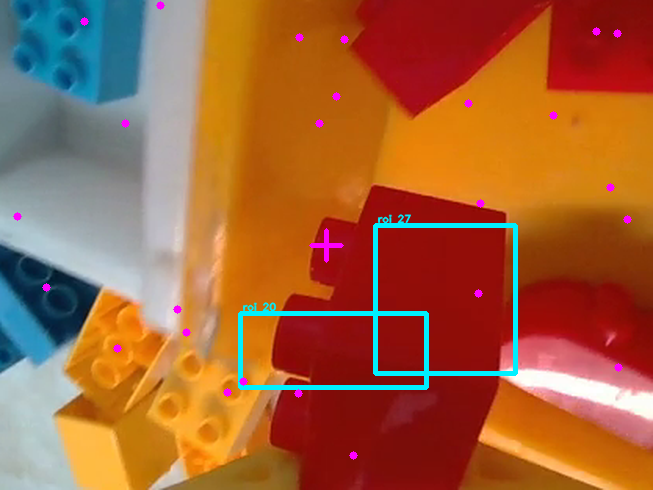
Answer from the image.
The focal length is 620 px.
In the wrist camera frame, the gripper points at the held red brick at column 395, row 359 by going up.
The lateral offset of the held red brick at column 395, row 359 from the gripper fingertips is 0.2cm right.
